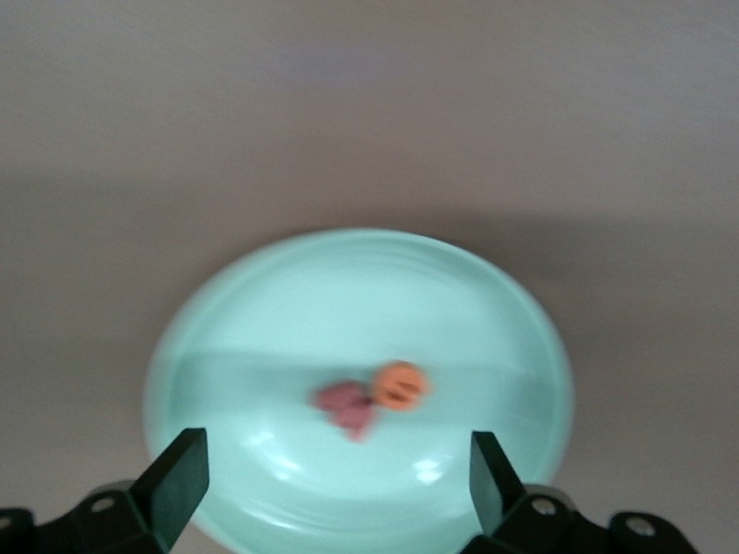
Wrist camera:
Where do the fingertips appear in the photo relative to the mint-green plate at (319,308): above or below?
below

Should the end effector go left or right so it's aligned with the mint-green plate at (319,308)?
left

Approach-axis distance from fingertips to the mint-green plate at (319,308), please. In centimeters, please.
5.8 cm

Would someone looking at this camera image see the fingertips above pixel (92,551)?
yes

